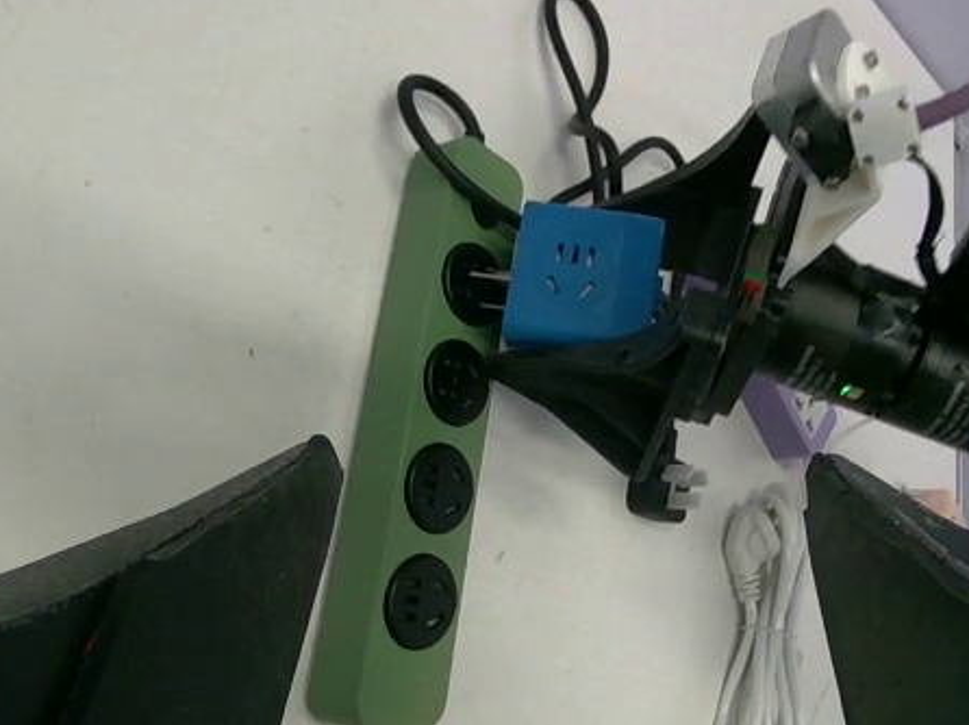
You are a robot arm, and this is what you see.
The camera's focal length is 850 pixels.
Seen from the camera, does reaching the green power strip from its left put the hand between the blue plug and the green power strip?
no
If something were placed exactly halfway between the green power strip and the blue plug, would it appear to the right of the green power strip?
yes
